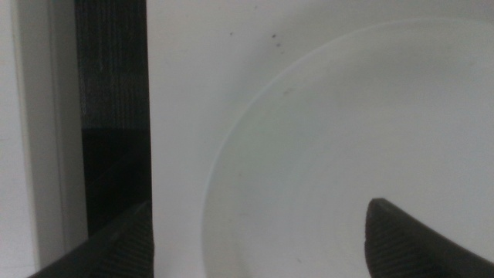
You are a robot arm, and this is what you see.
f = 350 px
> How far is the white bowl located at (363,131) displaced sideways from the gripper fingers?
4.9 cm right
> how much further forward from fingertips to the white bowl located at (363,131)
roughly 5.1 cm
